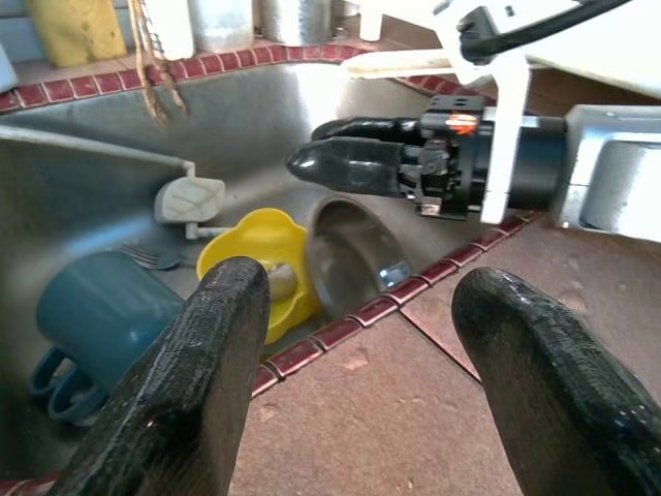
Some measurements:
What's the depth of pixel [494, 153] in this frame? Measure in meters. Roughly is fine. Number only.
0.19

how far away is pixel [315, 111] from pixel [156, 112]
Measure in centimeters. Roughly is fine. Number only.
18

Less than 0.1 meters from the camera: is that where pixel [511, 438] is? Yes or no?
yes

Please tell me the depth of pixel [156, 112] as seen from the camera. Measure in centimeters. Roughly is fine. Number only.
40

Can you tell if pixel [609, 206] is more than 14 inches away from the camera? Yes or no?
no

